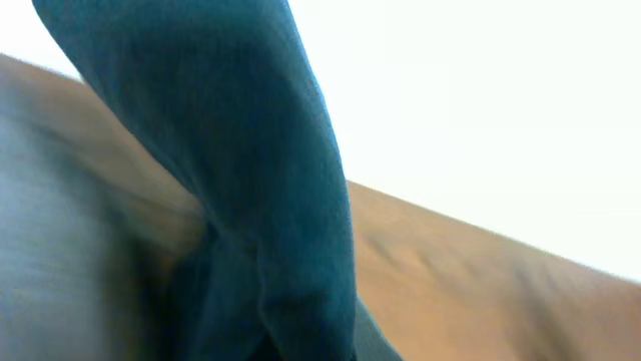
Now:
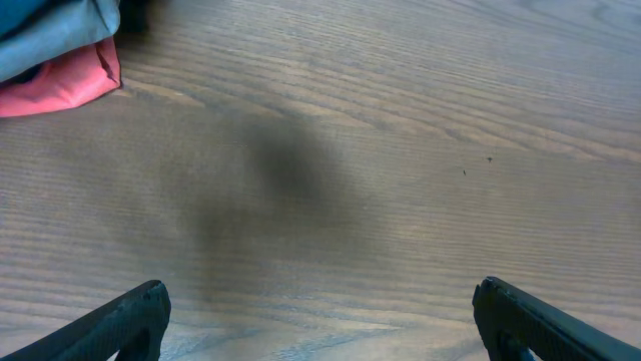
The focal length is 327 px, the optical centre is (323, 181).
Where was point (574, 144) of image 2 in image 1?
out of view
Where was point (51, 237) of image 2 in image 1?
out of view
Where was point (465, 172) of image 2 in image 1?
out of view
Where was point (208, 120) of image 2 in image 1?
out of view
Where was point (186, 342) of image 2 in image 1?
out of view
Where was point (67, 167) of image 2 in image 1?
out of view
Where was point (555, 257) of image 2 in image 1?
out of view
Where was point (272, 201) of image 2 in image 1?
out of view
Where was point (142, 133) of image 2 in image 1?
out of view
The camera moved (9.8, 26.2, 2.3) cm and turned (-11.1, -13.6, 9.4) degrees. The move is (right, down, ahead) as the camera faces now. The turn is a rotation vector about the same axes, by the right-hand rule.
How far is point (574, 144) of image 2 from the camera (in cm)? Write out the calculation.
In image 1: out of view, so can't triangulate
Depth ≈ 37.6 cm
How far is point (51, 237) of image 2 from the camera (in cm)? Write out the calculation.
In image 1: out of view, so can't triangulate
Depth ≈ 22.6 cm
